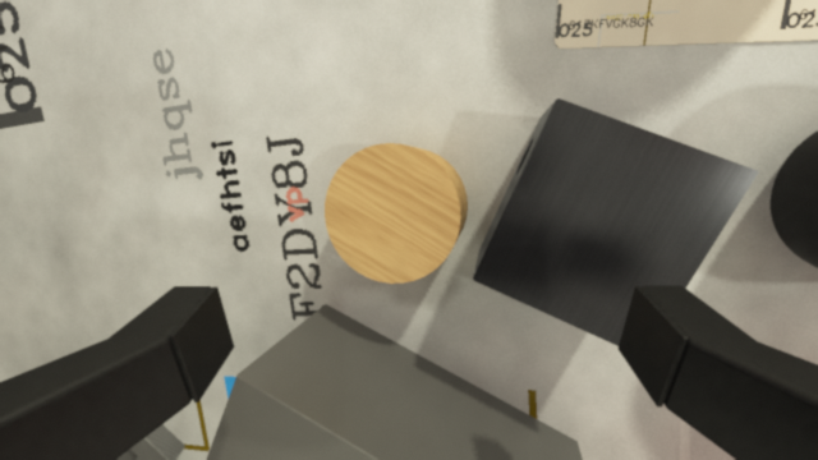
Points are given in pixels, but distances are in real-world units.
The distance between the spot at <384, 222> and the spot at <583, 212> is 0.066 m.
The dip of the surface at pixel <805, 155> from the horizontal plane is 82°.
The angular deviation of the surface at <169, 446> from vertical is 0°.
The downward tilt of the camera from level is 74°.
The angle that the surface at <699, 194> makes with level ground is 0°.
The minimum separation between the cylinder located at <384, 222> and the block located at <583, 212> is 0.010 m.
